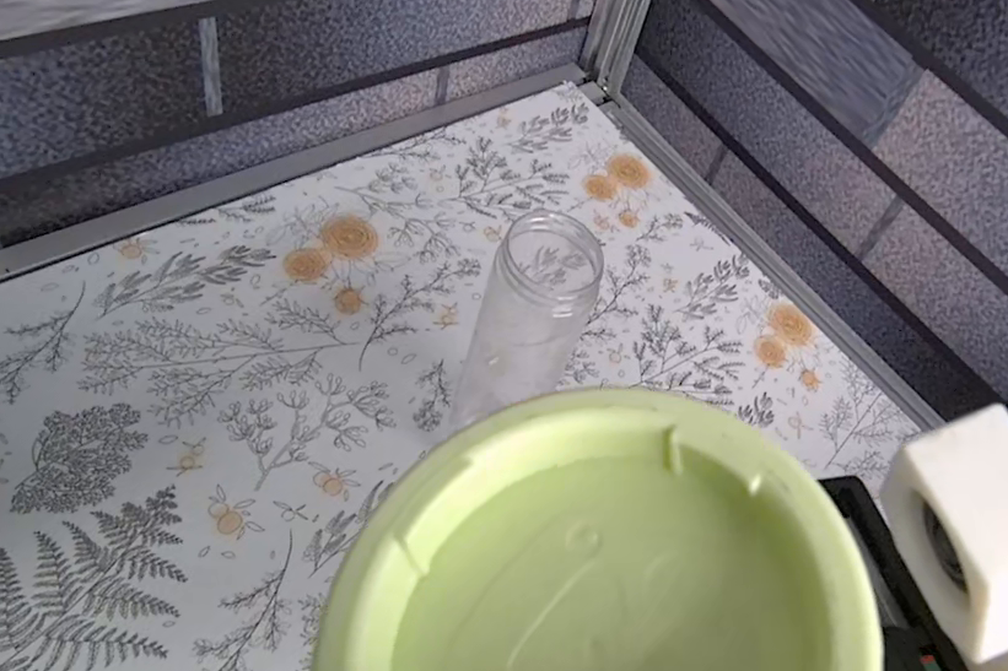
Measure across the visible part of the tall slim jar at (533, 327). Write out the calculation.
True size ≈ 5.3 cm
Endpoints: (479, 312), (578, 340)
Size in pixels = √((578 - 479)² + (340 - 312)²) = 103 px
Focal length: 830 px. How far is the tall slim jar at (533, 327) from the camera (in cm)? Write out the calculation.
Distance from the camera = focal length × true size / size in pixels = 830 × 5.3 / 103 = 42.7 cm
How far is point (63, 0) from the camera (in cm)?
46.0
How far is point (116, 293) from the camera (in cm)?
51.5
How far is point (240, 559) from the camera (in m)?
0.453
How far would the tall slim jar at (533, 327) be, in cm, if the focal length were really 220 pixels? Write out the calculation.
Distance from the camera = focal length × true size / size in pixels = 220 × 5.3 / 103 = 11.3 cm
